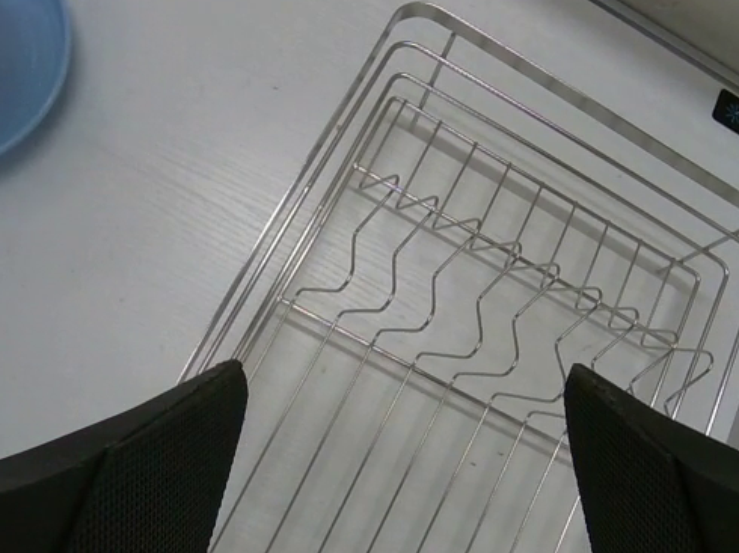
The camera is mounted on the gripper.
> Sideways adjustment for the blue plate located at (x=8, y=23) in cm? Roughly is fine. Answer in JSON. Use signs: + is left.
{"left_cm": 28}
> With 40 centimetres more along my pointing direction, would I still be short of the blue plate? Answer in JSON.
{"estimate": false}
